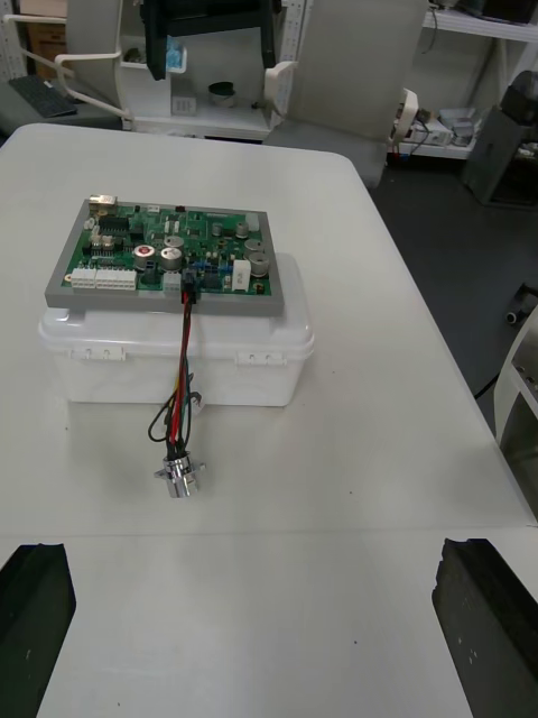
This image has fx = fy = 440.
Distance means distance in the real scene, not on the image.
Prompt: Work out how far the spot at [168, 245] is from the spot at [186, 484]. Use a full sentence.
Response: distance from the spot at [168, 245] to the spot at [186, 484] is roughly 20.7 cm

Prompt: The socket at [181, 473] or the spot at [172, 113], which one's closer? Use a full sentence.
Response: Of the spot at [172, 113] and the socket at [181, 473], the one in front from the camera's view is the socket at [181, 473].

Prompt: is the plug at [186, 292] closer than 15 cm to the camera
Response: no

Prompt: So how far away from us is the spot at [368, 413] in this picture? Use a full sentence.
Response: From where the picture was taken, the spot at [368, 413] is about 50.3 cm away.

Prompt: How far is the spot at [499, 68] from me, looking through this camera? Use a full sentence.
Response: The estimated depth of the spot at [499, 68] from the camera is 262.5 cm.

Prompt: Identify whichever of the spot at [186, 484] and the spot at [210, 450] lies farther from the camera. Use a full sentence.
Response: Of the spot at [186, 484] and the spot at [210, 450], the one with the larger depth is the spot at [210, 450].

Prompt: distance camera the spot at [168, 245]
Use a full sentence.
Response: The camera is separated from the spot at [168, 245] by 39.3 cm.

